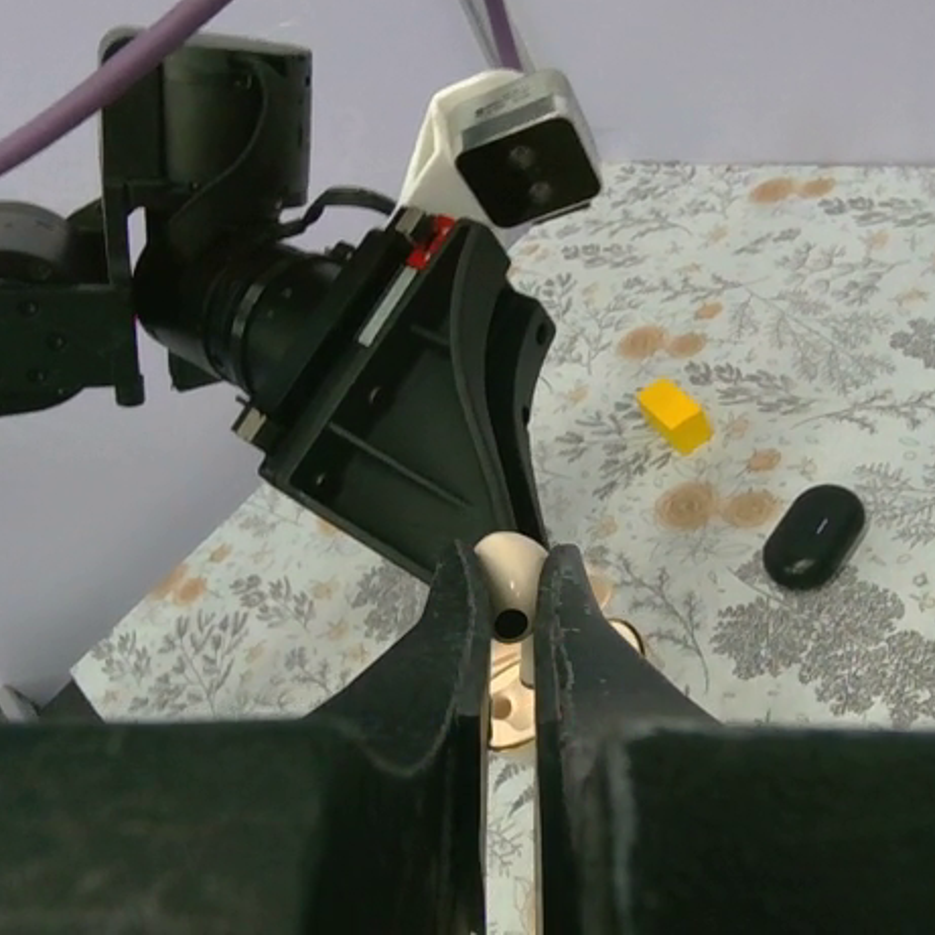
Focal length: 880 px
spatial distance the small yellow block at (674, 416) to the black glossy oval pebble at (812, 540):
144 millimetres
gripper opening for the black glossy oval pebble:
38 millimetres
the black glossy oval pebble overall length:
64 millimetres
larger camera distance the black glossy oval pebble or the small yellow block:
the small yellow block
